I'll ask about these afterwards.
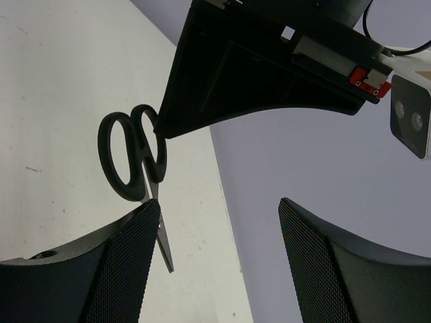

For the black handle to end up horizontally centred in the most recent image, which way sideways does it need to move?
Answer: right
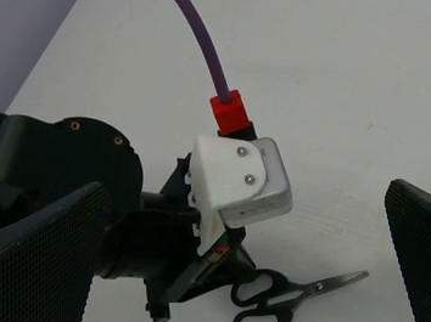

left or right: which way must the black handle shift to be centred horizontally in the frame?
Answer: left
